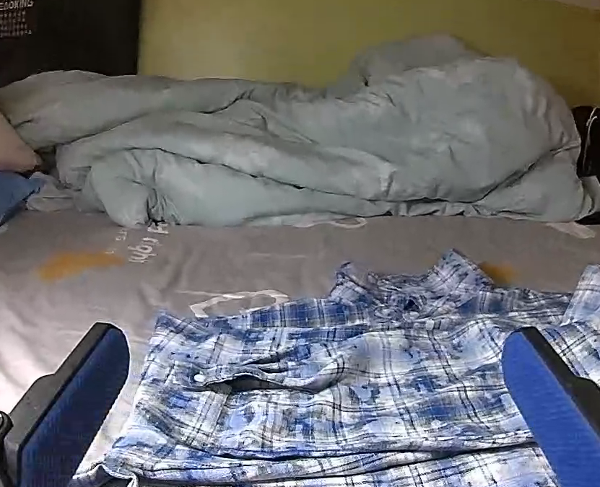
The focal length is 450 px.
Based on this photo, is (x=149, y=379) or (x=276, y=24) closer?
(x=149, y=379)

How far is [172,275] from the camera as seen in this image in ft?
2.028

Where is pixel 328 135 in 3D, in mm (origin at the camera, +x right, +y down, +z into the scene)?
(58, -217, 881)

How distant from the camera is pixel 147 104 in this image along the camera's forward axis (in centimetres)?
86.8

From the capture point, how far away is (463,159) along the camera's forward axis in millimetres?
791

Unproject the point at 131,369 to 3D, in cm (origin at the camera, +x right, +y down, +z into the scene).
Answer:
(-15.9, 12.2, 39.2)

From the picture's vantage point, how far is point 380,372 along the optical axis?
385mm

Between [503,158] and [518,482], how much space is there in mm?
698

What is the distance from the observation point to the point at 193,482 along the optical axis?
25.1 centimetres

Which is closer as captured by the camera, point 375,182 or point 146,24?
point 375,182

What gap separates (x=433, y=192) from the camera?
81.5 centimetres

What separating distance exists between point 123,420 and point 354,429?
182 millimetres

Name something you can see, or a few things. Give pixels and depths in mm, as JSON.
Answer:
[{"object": "crumpled pale blue duvet", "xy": [315, 143], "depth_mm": 872}, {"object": "grey bed sheet", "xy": [11, 288], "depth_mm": 531}]

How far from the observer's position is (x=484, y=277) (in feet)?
1.700

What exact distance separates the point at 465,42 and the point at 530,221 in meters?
0.610

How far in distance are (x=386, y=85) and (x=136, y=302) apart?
2.192 ft

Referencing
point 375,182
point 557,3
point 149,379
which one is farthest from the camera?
point 557,3

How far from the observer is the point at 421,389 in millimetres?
357
